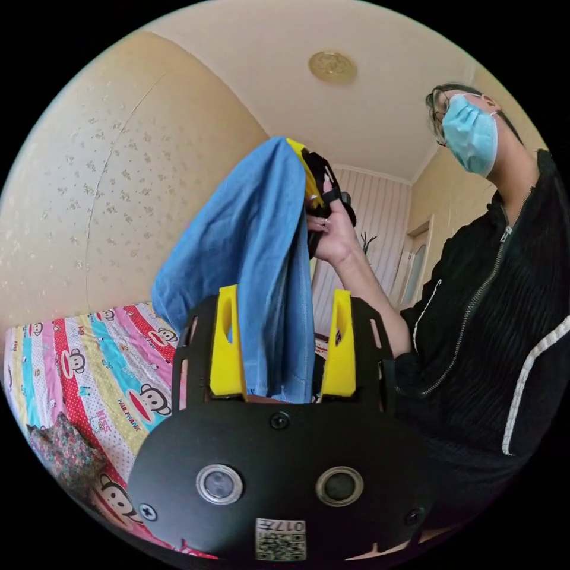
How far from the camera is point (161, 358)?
753 millimetres

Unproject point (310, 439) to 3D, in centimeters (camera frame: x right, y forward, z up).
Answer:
(0.7, 4.1, -4.7)

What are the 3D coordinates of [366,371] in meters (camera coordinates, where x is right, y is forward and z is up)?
(0.035, 0.067, -0.037)

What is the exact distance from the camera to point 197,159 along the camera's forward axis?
3.928ft

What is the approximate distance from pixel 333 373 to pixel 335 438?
30 mm

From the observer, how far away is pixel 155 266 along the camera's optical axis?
47.23 inches

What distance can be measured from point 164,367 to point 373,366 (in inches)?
40.74

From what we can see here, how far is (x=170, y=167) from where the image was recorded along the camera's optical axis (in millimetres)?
990

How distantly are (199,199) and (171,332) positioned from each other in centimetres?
130.0

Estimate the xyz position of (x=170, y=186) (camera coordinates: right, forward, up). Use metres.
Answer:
(-1.037, 1.081, 0.919)

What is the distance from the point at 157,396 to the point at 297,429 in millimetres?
864

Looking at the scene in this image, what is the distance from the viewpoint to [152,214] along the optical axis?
3.384ft

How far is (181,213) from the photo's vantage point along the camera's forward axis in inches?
50.71

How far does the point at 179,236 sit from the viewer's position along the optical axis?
135.0cm

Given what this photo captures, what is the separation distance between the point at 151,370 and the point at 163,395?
20.3cm

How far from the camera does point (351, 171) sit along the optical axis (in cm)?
245.9

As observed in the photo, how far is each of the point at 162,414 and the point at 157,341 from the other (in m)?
0.569

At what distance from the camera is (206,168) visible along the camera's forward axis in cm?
134.0
